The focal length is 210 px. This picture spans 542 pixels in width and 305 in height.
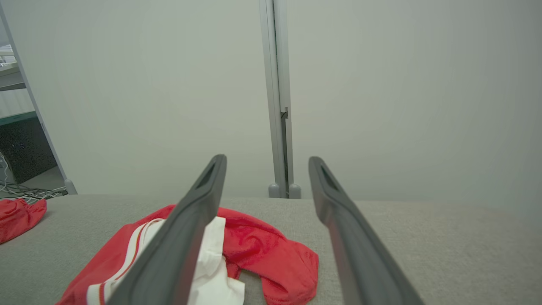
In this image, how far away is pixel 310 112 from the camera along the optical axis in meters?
0.610

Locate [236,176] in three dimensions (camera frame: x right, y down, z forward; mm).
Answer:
(-119, 96, 731)

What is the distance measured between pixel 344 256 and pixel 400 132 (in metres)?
0.622

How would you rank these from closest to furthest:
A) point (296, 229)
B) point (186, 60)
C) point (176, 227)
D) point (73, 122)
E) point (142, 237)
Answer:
point (176, 227) → point (142, 237) → point (296, 229) → point (186, 60) → point (73, 122)

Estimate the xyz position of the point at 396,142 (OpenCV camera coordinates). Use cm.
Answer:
(36.4, -1.9, 58.8)

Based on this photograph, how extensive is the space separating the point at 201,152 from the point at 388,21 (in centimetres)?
66.4

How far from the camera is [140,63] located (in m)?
0.661

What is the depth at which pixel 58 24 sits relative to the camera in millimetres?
669

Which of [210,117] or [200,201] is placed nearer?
[200,201]

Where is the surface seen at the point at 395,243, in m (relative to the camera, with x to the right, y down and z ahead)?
(0.173, 0.130, 0.280)

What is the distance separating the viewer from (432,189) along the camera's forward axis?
2.001 feet

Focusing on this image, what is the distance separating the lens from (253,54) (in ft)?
1.926

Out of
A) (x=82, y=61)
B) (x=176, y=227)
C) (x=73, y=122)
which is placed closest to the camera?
(x=176, y=227)

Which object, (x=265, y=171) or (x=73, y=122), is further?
(x=73, y=122)

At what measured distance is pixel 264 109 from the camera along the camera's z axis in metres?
0.634

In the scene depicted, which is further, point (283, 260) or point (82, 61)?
point (82, 61)

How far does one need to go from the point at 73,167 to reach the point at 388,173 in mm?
1267

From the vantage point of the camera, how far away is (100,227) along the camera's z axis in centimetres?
36.6

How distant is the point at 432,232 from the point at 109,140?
101.0 cm

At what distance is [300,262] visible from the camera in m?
0.229

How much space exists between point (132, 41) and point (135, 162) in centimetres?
43.6

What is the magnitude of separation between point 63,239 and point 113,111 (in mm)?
546

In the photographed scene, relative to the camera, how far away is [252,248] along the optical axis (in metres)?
0.250
